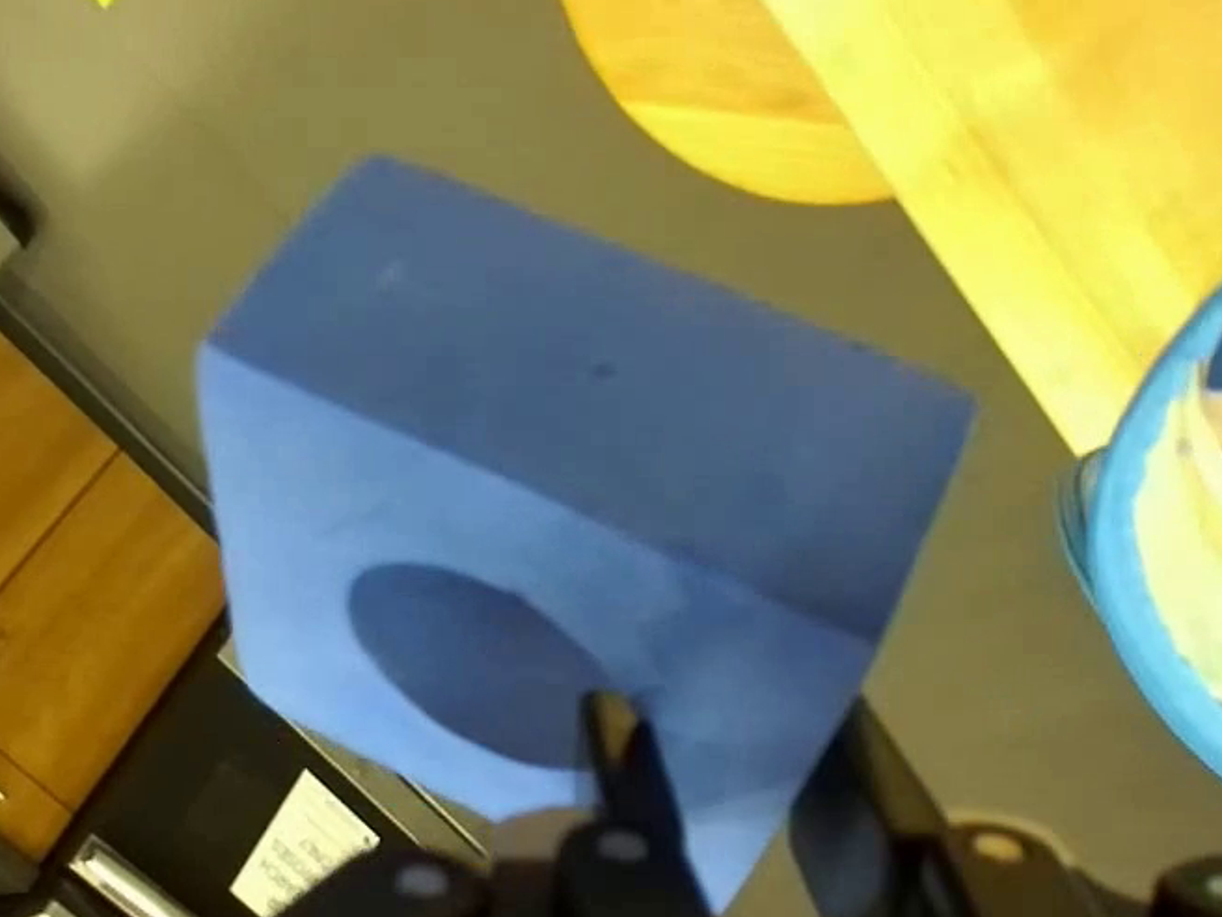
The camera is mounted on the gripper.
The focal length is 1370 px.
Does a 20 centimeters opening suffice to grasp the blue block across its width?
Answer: yes
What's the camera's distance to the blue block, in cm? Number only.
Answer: 14.8
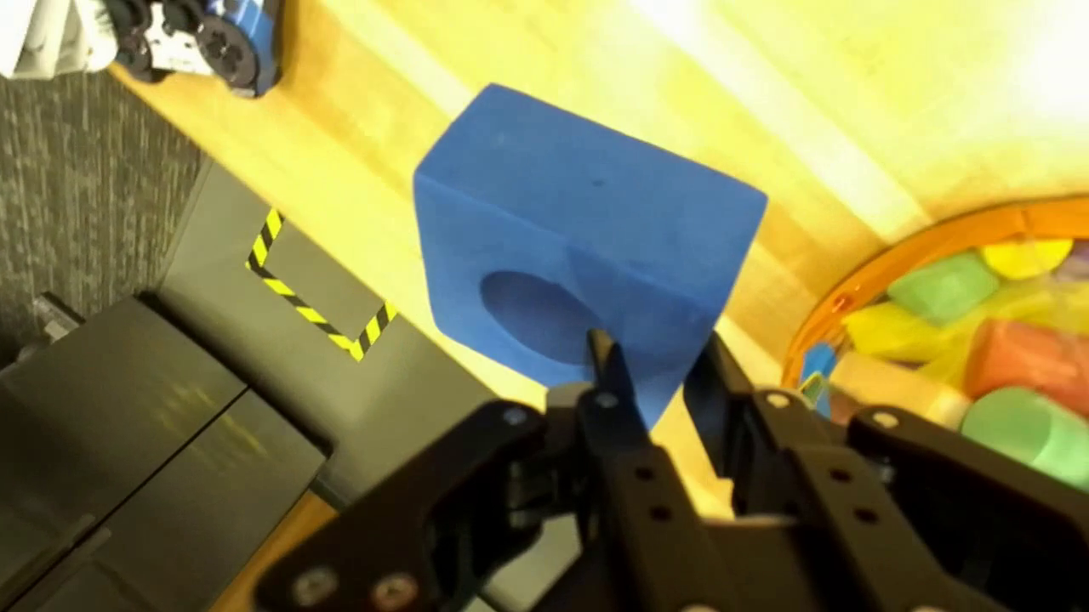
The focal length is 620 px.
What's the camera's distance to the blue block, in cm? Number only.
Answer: 15.1
